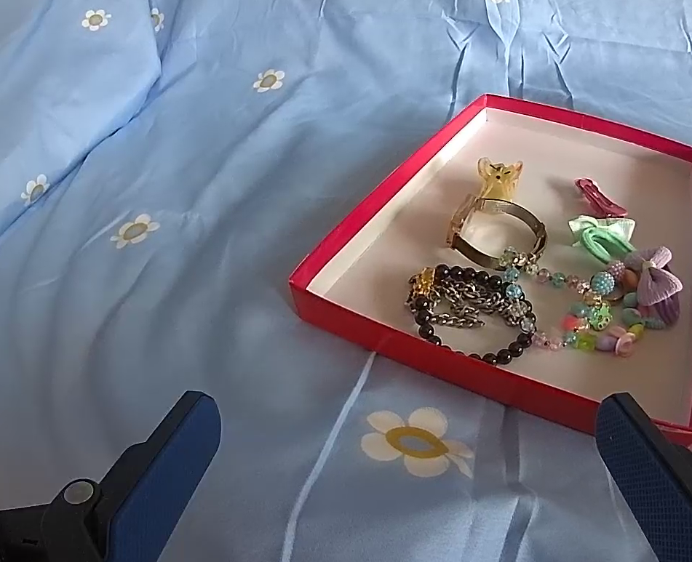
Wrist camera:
* **distance camera to point [655, 314]:** 7.8 inches
* **point [106, 491] depth estimate:** 2.7 inches
* **Euclidean point [106, 491]–point [637, 338]:** 9.2 inches
* **nearer of point [637, 338] and point [117, 283]:** point [637, 338]
* **line length point [195, 534] to point [655, 314]:** 9.7 inches
